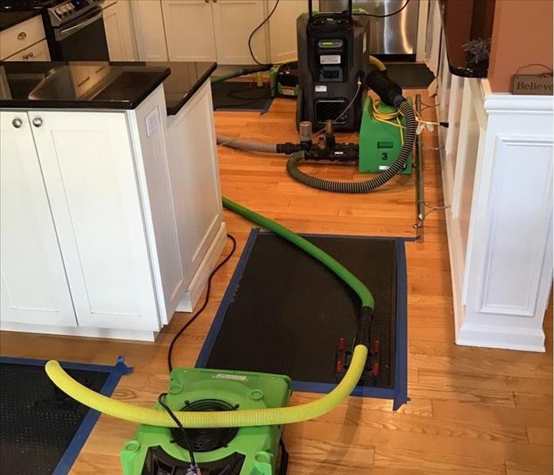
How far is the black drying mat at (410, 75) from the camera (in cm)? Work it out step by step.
Edge pixels: (389, 75), (434, 76)
Real size ≈ 34.2 cm
Size in the image = √((434 - 389)² + (76 - 75)²) = 45 px
Focal length ≈ 640 px
Distance from the camera = focal length × real size / size in the image = 640 × 34.2 / 45 = 486.4 cm
